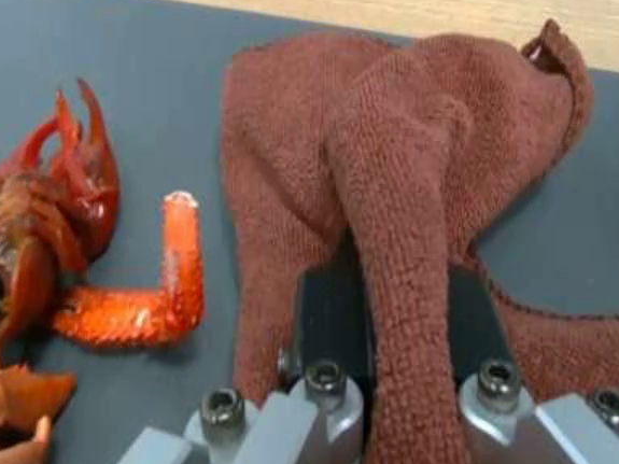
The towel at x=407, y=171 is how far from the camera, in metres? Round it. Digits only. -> 0.12
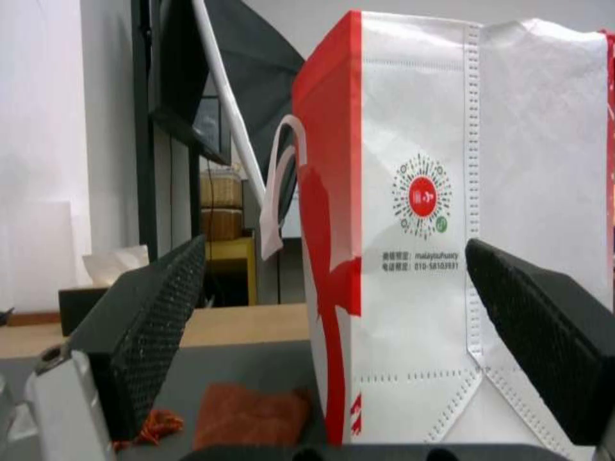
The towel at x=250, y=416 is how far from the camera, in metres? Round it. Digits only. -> 0.35
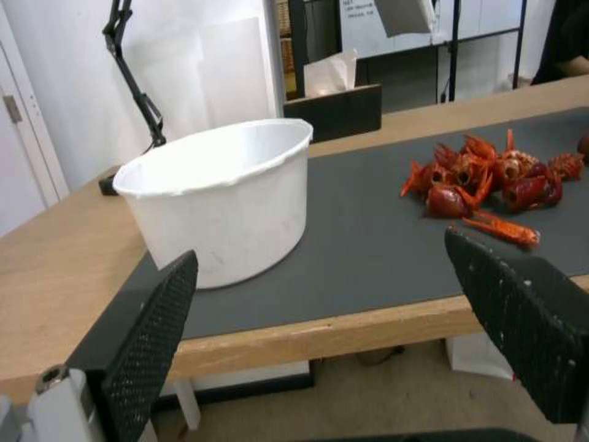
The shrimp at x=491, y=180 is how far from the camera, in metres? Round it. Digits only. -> 0.38
